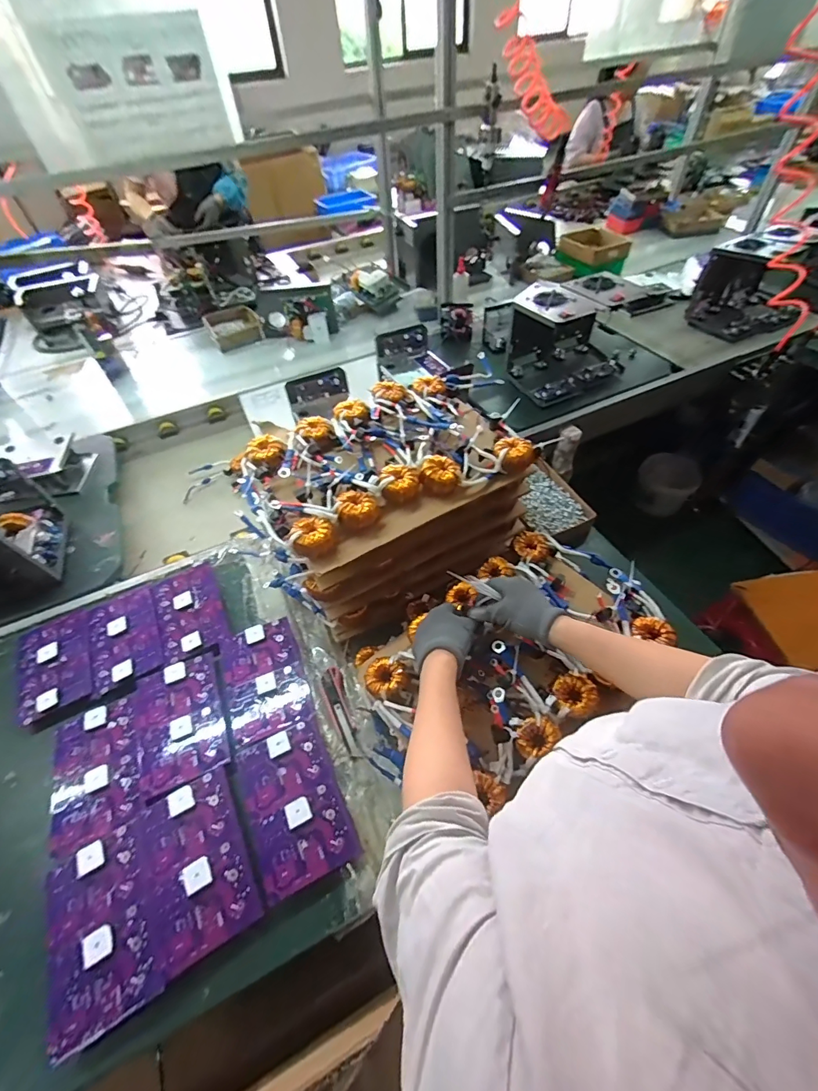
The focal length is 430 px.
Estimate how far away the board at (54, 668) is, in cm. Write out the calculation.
Endpoints: (86, 611), (23, 726)
Physical span ≈ 23.6 cm
Span in the image = √((86 - 23)² + (726 - 611)²) = 131 px
Depth = focal length × physical span / span in the image = 430 × 23.6 / 131 = 77.5 cm
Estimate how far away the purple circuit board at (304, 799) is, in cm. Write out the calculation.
Endpoints: (266, 738), (316, 882)
Physical span ≈ 21.7 cm
Span in the image = √((316 - 266)² + (882 - 738)²) = 152 px
Depth = focal length × physical span / span in the image = 430 × 21.7 / 152 = 61.4 cm
